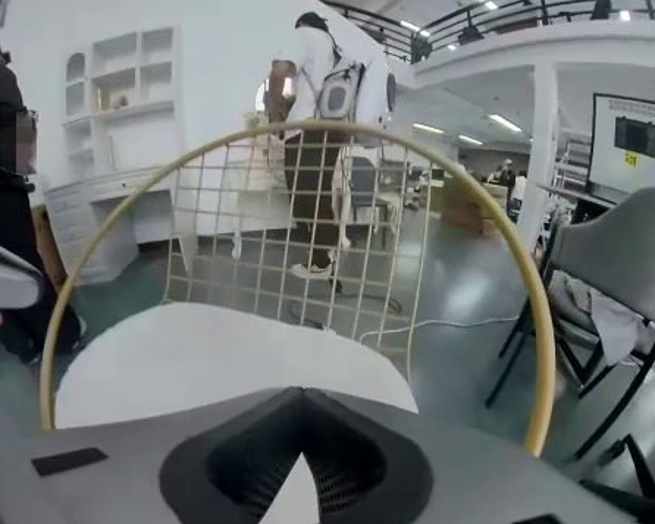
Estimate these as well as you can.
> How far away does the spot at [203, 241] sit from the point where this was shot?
75.0 in.
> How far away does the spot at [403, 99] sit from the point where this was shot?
160.5 in.
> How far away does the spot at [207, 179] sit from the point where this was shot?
67.6 in.
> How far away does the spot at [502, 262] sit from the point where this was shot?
77.2 in.
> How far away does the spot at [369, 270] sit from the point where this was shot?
62.7 in.
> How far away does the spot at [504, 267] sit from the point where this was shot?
71.5 in.
